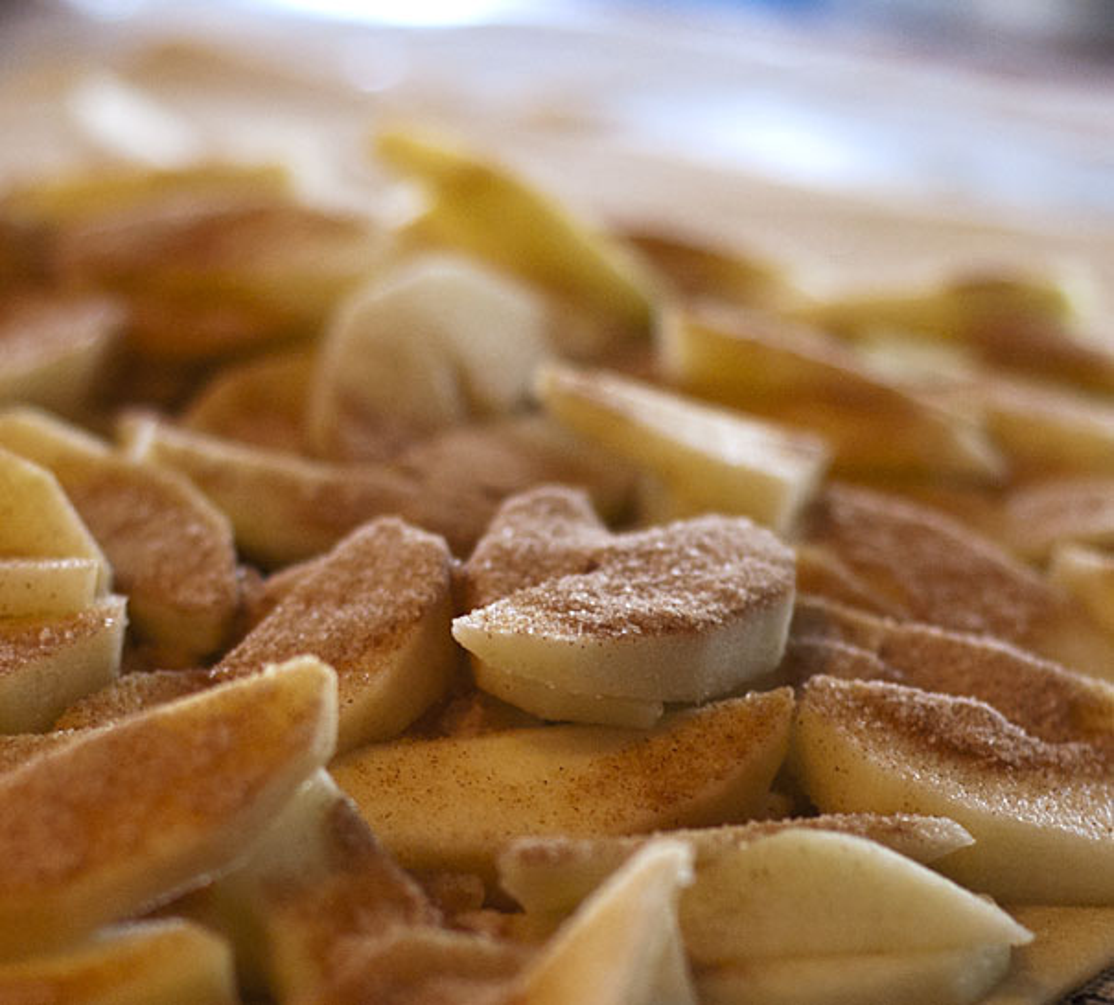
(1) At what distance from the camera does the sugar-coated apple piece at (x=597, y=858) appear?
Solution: 269 mm
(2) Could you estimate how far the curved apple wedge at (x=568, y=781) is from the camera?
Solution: 294 mm
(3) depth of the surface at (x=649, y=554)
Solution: 315 mm
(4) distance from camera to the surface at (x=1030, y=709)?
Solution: 319 mm
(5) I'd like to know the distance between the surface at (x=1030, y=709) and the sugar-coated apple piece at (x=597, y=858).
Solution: 81 mm
